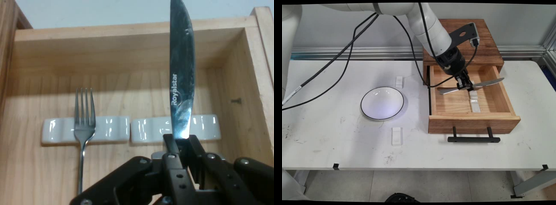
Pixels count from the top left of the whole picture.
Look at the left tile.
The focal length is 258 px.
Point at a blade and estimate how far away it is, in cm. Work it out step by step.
Location: (180, 76)
Endpoints: (169, 69), (194, 69)
Size in the image = 194 - 169 = 25 px
Actual size ≈ 1.7 cm
Depth = focal length * actual size / size in the image = 258 * 1.7 / 25 = 17.5 cm
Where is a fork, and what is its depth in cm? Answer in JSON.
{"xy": [84, 128], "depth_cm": 34.1}
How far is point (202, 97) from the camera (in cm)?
36.5
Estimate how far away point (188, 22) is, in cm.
17.2
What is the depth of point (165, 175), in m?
0.118
